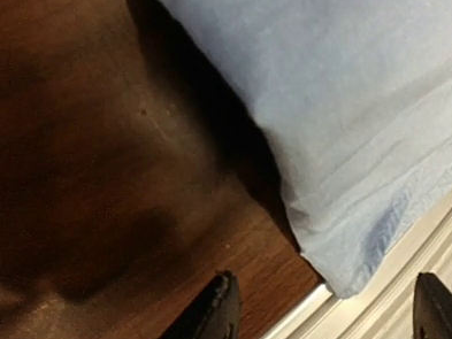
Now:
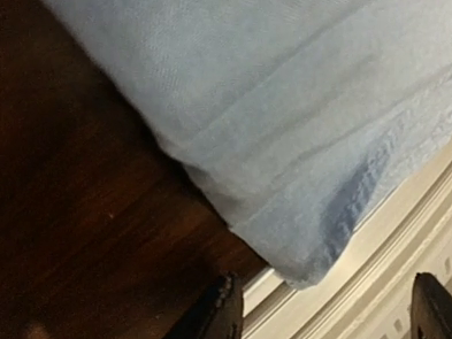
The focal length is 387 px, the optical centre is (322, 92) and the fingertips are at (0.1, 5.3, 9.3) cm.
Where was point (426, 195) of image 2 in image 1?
[435, 230]
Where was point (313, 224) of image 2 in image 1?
[356, 250]
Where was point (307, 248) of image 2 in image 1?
[352, 267]
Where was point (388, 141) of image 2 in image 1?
[407, 191]
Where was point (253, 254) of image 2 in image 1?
[314, 273]
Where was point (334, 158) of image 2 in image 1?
[371, 203]
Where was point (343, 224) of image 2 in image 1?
[377, 250]
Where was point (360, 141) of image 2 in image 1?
[388, 192]
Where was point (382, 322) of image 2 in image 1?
[401, 334]
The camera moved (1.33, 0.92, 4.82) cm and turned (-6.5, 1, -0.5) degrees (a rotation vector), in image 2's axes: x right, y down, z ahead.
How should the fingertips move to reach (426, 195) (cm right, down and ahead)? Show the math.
Same point in image 1: (435, 230)
Lens distortion: too large to triangulate
Depth ≈ 16.1 cm
Right of the camera ≈ 4.5 cm
Down from the camera ≈ 4.5 cm
From the fingertips = (right, down, depth) − fingertips = (4.5, 4.5, 16.1) − (0.1, 5.3, 9.3) = (4.4, -0.8, 6.8) cm
Between the fingers? no
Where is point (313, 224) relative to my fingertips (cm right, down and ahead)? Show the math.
Same point in image 1: (356, 250)
Lens distortion: noticeable, but triangulation still works here
Without the rotation = (356, 250) rotated by (6.5, -1, 0.5) degrees = (347, 201)
Parallax in x = 347 − 313 = 34 px
Pixels from centre = 347 − 322 = 25 px
Depth = (focal length × move right − pixels from centre × move ahead) ÷ parallax = (387 × 1.33 − 25 × 4.82) ÷ 34 = (514.71 − 120.5) ÷ 34 = 394.21 ÷ 34 = 11.6 cm
Right of the camera = (x − centre x) × depth ÷ focal length = (313 − 322) × 11.6 ÷ 387 = -0.3 cm
Down from the camera = (y − centre y) × depth ÷ focal length = (224 − 92) × 11.6 ÷ 387 = 4.0 cm
From the fingertips = (right, down, depth) − fingertips = (-0.3, 4.0, 11.6) − (0.1, 5.3, 9.3) = (-0.4, -1.3, 2.3) cm
Between the fingers? no
